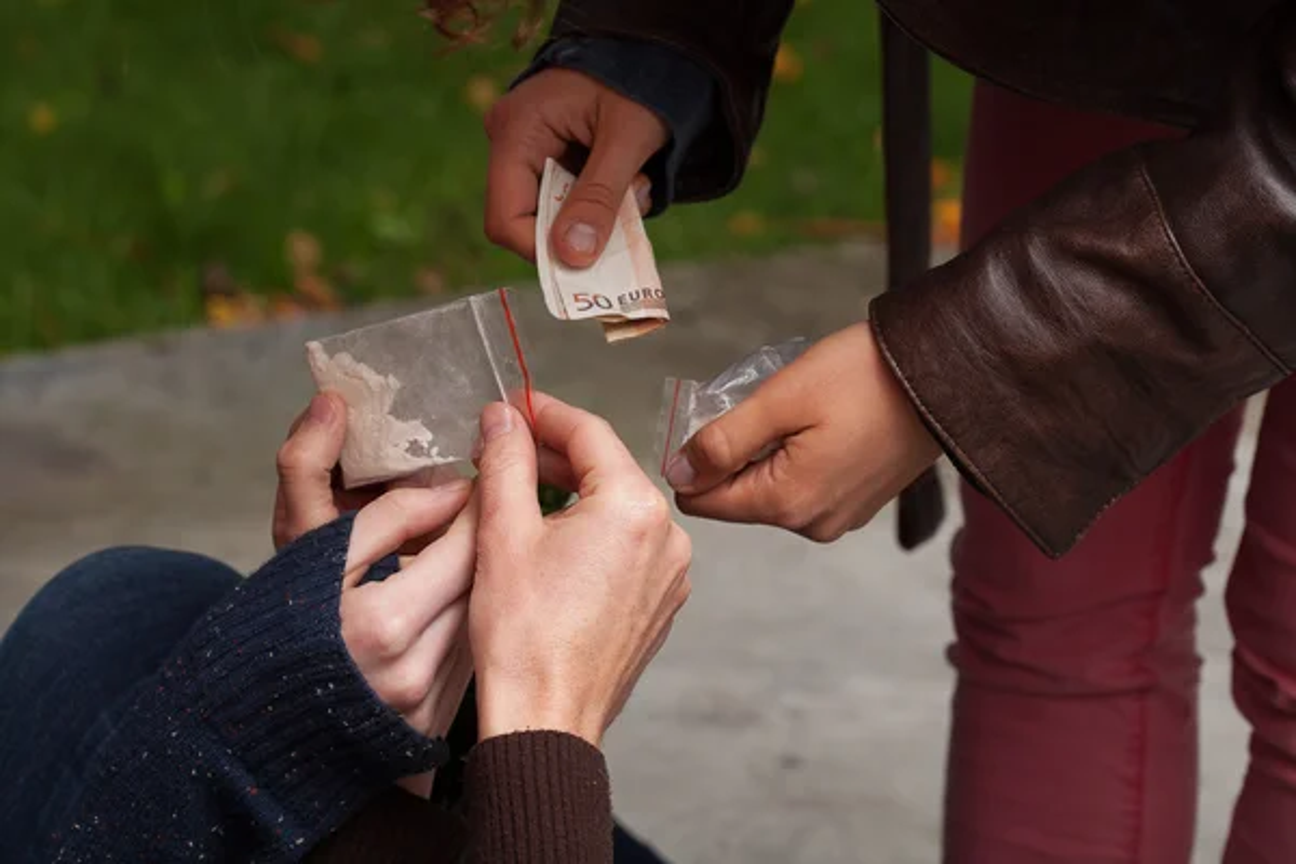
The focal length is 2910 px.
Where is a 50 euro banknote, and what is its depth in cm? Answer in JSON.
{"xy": [605, 277], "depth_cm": 107.4}
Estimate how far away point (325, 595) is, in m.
0.887
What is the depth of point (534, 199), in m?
1.102
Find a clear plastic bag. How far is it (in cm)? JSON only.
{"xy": [422, 385], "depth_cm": 99.9}
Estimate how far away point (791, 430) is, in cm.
99.8
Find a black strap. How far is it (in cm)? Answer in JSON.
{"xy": [910, 223], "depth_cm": 122.0}
